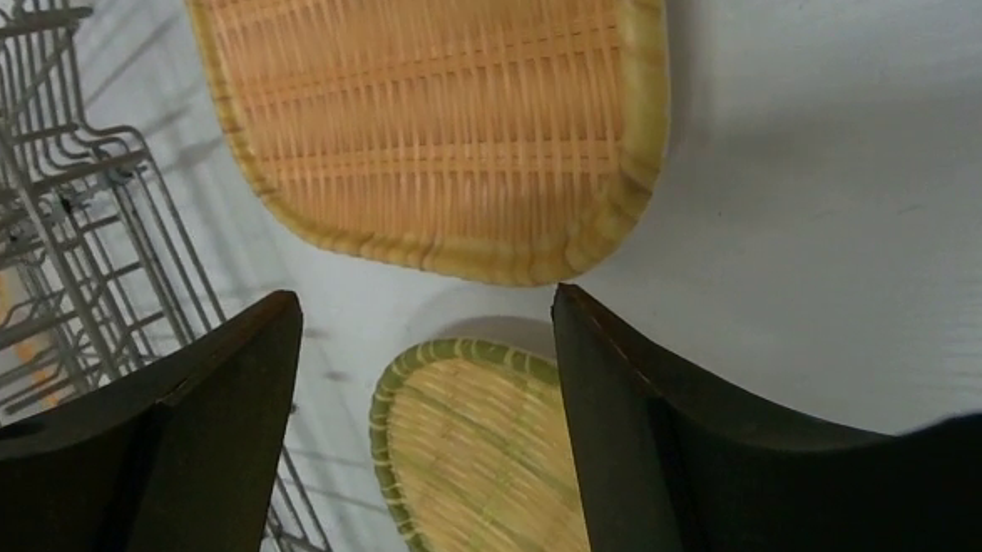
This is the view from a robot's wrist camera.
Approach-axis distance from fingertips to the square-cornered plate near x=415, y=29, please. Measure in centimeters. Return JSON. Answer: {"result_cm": 9.5}
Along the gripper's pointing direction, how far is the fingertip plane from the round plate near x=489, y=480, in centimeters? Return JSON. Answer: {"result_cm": 0.8}
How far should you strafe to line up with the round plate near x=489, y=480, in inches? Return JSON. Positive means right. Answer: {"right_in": 0.8}
